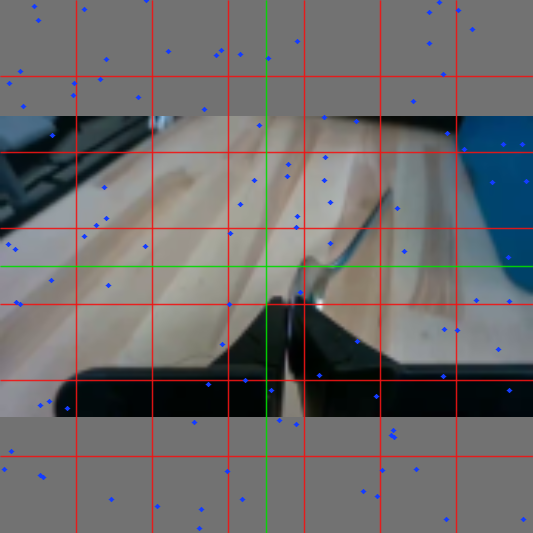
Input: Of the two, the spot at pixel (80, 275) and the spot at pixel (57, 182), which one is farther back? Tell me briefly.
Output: The spot at pixel (57, 182), by depth.
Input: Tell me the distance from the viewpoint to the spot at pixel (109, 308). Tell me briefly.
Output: Its depth is about 0.161 m.
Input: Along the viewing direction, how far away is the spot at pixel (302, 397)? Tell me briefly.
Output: Estimated at 0.084 m.
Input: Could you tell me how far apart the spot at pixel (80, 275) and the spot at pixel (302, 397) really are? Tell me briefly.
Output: approx 0.167 m
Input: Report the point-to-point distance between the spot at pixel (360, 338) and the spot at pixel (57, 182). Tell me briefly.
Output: Around 0.294 m, point to point.
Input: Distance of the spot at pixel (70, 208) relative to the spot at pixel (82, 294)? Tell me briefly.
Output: 0.101 m
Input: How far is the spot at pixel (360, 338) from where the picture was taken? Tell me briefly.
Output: Somewhere near 0.148 m.
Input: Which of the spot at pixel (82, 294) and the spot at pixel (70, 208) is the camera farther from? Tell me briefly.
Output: The spot at pixel (70, 208) is further away.
